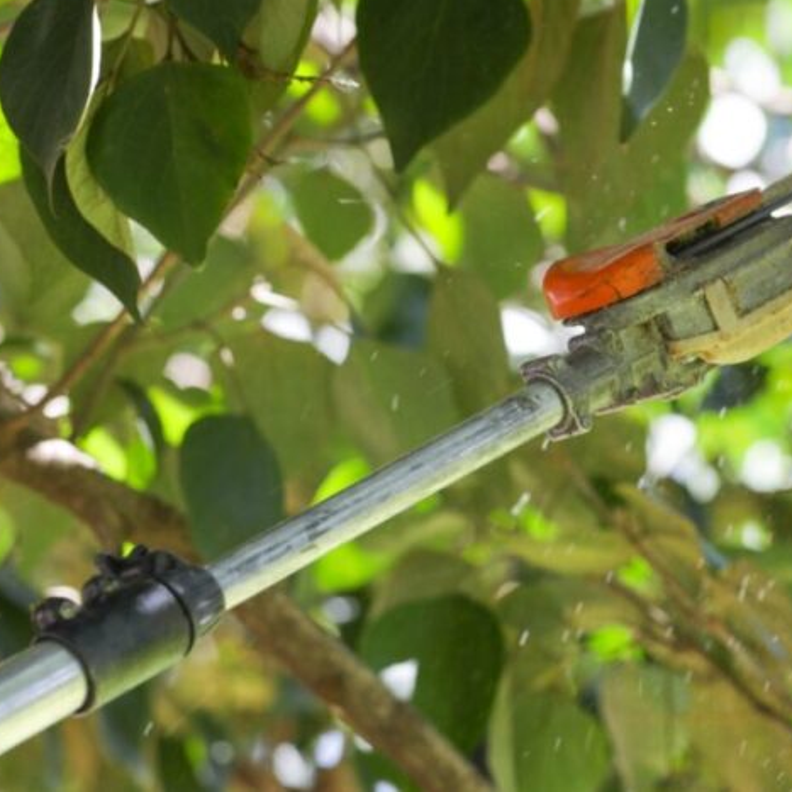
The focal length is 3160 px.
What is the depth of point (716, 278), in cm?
185.2
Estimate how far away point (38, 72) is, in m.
2.035
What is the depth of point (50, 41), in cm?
205.1
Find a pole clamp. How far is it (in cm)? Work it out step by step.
Location: (131, 619)
Edge pixels: (36, 640), (214, 577)
Apparent size = sqrt((214 - 36)^2 + (640 - 577)^2) = 189 px
True size: about 9.9 cm
Depth = focal length * true size / apparent size = 3160 * 9.9 / 189 = 165.5 cm
